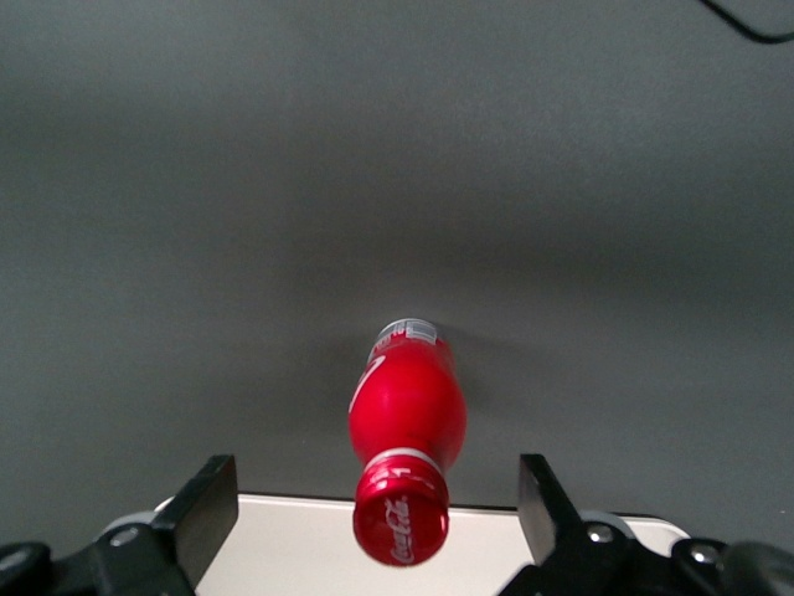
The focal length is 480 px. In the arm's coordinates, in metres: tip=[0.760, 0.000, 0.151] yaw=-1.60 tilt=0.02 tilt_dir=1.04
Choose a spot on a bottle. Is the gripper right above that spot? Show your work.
Bottle: pixel (406, 416)
Spot straight below the gripper: (372, 463)
Gap right in the picture ≈ 0.011 m
Gap up in the picture ≈ 0.010 m
Picture right, in the arm's axes = (cos(yaw), sin(yaw)) = (cos(-1.60), sin(-1.60)) = (-0.029, -1.000)
Picture up, in the arm's axes = (-sin(yaw), cos(yaw)) = (1.000, -0.029)
Move = gap right · picture right + gap up · picture up = 0.011 · (-0.029, -1.000) + 0.010 · (1.000, -0.029) = (0.010, -0.011) m
Target = tip + move = (0.760, 0.000) + (0.010, -0.011) = (0.770, -0.011) m
Distance to move = √(0.010² + (-0.011)²) = 0.015 m
Lined up (within 0.02 m)? 0.015 < 0.02, so yes
